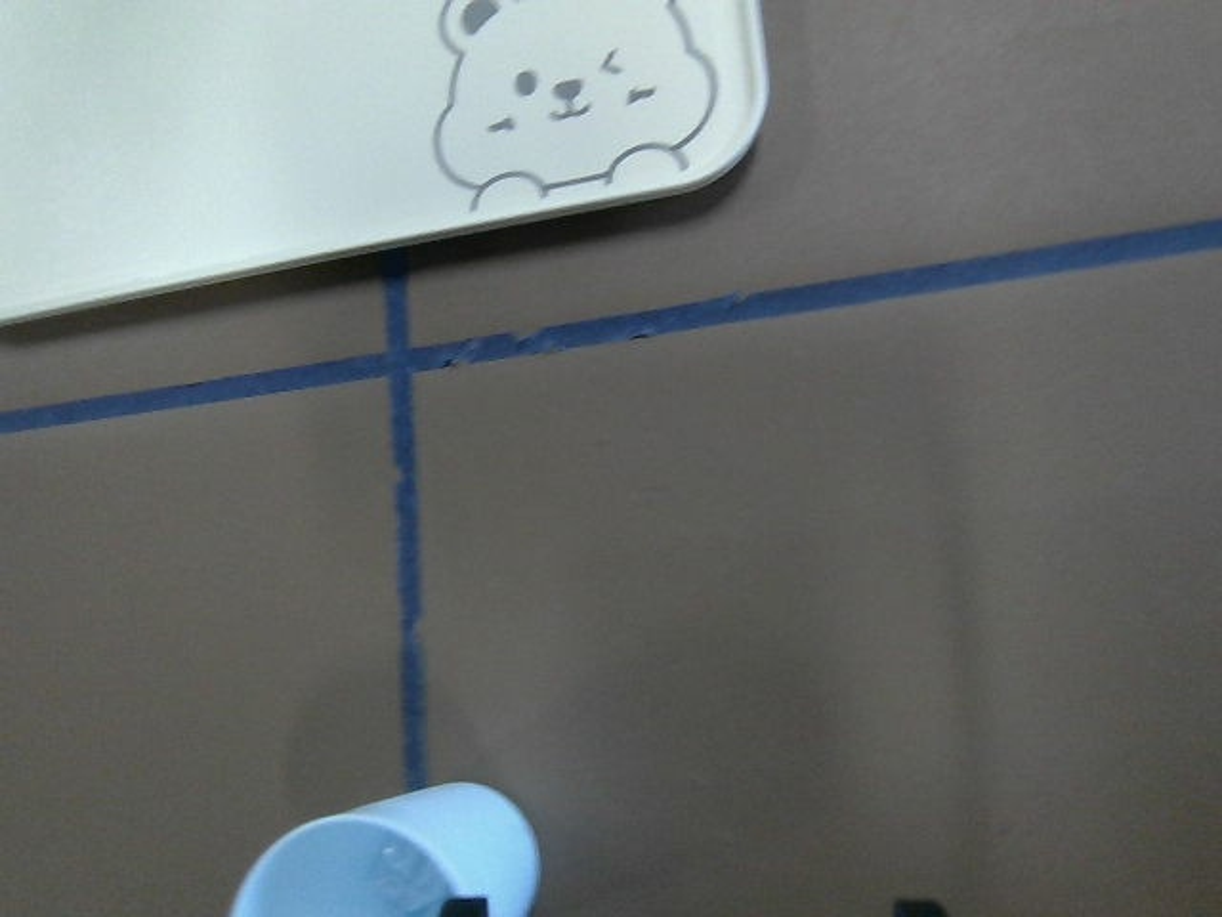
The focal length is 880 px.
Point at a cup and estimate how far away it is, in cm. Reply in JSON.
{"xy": [346, 868], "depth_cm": 29.0}
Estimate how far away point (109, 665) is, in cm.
36.4
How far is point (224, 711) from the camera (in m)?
0.350
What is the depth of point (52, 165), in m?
0.398
